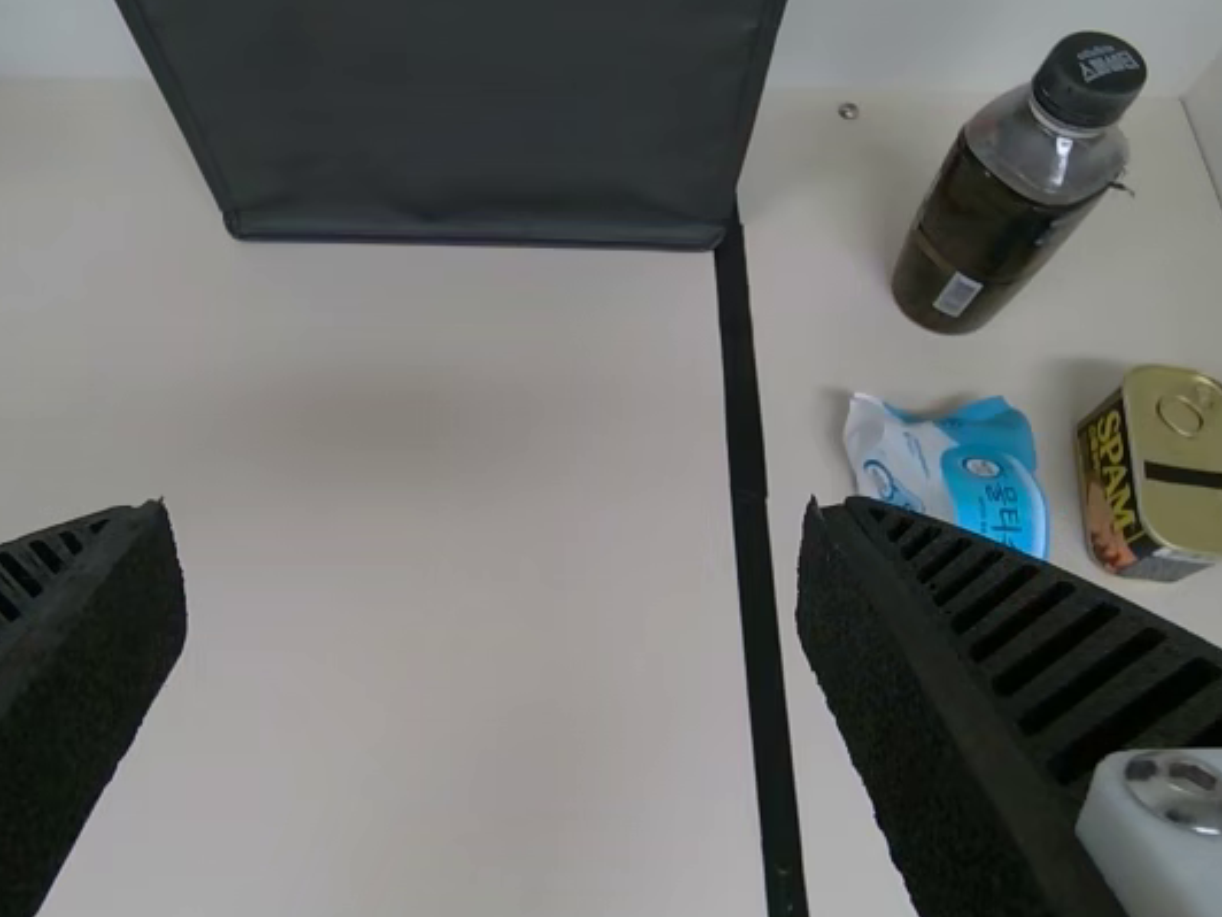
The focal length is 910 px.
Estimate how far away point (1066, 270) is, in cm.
53.5
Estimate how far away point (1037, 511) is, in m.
0.397
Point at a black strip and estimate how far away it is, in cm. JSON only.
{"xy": [740, 364], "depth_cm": 50.3}
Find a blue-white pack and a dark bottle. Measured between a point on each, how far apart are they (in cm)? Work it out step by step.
Blue-white pack: at (958, 467), depth: about 41.3 cm
Dark bottle: at (1037, 159), depth: about 40.1 cm
Difference in the image plane: about 14.1 cm
Depth difference = 41.3 - 40.1 = 1.2 cm
Straight-line distance = sqrt(difference in the image plane^2 + depth difference^2) = sqrt(14.1^2 + 1.2^2) = 14.2 cm
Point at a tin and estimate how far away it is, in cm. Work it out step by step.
Pixel: (1168, 502)
Edge pixels: (1140, 369), (1182, 578)
Apparent size = sqrt((1182 - 1140)^2 + (578 - 369)^2) = 213 px
True size: about 10.5 cm
Distance = focal length * true size / apparent size = 910 * 10.5 / 213 = 44.9 cm
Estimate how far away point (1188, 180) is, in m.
0.566
